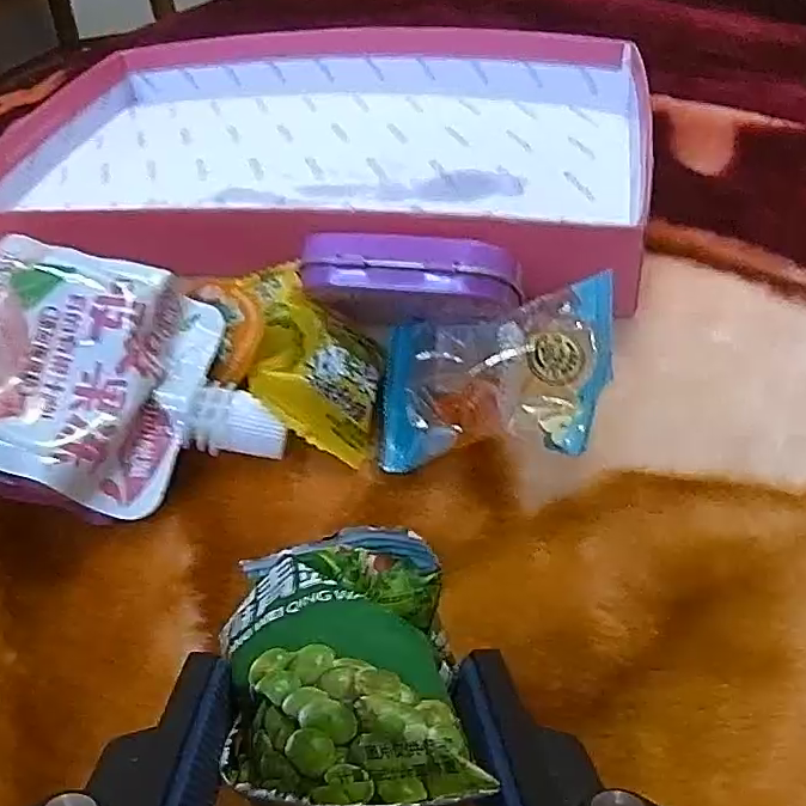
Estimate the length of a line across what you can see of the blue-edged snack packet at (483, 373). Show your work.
Actual size ≈ 5.8 cm
Opposite edges: (386, 383), (612, 361)
Size in the image = √((612 − 386)² + (383 − 361)²) = 227 px
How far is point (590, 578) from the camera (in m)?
0.16
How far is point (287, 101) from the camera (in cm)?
33.7
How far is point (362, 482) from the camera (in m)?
0.18
